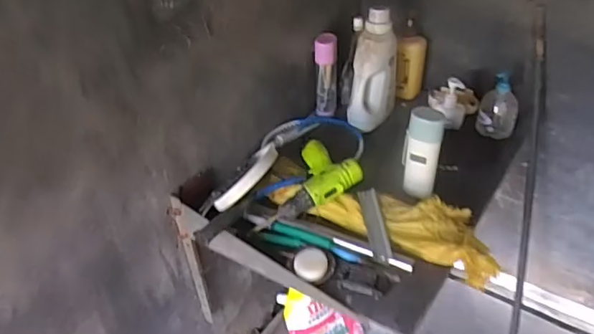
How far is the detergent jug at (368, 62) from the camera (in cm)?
123.4
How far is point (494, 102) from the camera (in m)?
1.190
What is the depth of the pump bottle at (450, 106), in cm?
123.0
